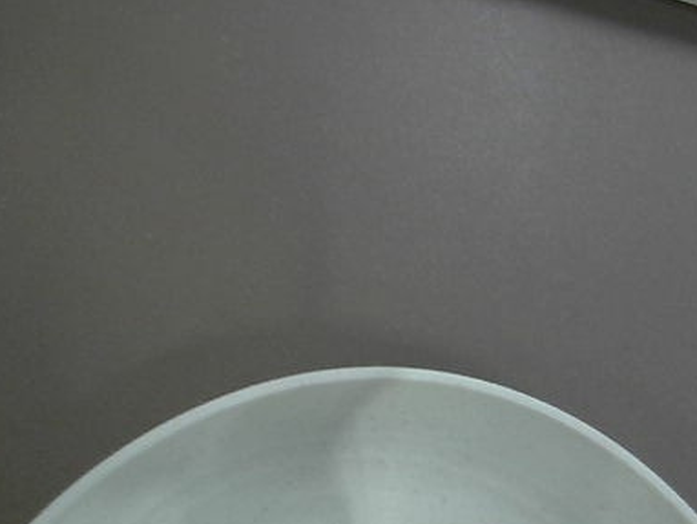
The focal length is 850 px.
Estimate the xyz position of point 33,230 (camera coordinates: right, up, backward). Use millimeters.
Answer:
(-82, 8, -219)

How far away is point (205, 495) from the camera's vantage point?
0.647 ft

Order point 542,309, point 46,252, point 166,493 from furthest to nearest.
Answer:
point 542,309, point 46,252, point 166,493

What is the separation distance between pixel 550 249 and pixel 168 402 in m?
0.12

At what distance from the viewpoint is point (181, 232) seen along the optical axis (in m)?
0.23

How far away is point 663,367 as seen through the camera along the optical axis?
24.5cm

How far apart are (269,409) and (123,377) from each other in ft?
0.14

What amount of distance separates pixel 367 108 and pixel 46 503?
0.451ft

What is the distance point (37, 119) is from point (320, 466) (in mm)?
120

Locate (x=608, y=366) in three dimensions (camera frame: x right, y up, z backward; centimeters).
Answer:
(7.3, -2.9, -24.2)

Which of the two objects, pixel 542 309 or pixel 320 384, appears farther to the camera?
pixel 542 309

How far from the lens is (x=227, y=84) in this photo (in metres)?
0.24

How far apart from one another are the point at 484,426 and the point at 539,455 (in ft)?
0.05

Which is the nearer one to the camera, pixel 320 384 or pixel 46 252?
pixel 320 384

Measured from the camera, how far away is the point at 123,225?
0.23 meters

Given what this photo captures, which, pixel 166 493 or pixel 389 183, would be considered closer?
pixel 166 493

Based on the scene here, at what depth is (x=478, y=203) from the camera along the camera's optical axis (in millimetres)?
248

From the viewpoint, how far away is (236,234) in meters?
0.23

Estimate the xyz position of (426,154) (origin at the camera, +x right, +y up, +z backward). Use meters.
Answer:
(0.023, 0.032, -0.250)

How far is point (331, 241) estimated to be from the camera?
9.27 inches

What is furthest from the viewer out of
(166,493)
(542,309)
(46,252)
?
(542,309)

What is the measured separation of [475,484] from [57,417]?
0.10 m

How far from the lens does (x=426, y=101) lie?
255 millimetres
